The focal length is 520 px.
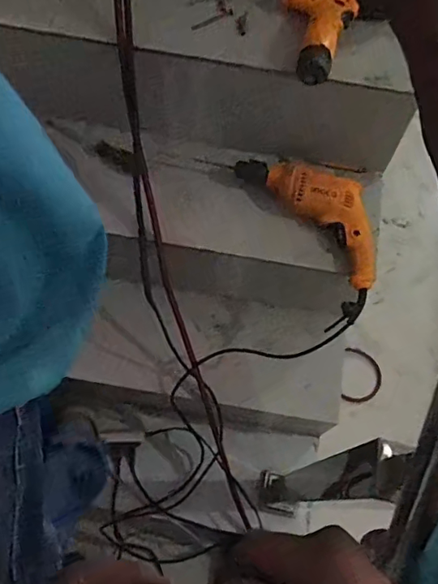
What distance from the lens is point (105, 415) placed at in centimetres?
117.1

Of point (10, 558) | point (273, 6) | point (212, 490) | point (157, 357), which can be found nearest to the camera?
point (10, 558)

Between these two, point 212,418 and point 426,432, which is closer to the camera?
point 426,432

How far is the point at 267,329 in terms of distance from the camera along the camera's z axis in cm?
112.1

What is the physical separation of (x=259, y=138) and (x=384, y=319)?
857 millimetres

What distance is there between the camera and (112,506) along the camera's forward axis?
44.95 inches

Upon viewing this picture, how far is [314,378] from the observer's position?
107.4 cm

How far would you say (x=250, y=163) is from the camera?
95.1cm

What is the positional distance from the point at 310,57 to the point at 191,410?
0.68 m

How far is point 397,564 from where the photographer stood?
1.115 ft

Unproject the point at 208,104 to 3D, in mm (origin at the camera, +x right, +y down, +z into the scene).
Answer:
(-20, -348, 958)

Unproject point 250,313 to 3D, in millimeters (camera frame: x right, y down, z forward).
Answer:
(68, 47, 1116)

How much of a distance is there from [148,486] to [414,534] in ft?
3.00

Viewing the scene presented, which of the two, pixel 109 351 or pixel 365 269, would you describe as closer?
pixel 365 269

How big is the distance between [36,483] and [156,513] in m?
0.72

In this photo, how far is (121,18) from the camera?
0.82 metres

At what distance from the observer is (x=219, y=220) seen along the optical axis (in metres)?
0.95

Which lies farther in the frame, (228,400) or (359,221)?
(228,400)

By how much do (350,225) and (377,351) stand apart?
0.86 meters

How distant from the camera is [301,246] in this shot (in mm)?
945

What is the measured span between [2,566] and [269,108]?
0.81 metres

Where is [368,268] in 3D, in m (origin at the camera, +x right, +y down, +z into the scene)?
(0.268, -0.043, 0.914)

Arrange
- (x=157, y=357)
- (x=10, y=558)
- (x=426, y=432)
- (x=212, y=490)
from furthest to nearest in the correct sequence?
(x=212, y=490) → (x=157, y=357) → (x=10, y=558) → (x=426, y=432)
